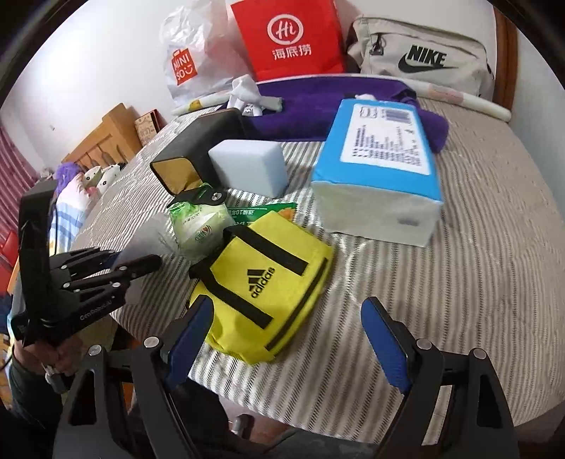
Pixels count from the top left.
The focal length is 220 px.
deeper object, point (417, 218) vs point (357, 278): point (357, 278)
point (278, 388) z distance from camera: 12.2 cm
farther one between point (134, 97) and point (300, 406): point (134, 97)
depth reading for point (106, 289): 12.3 cm
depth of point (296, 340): 14.0 cm
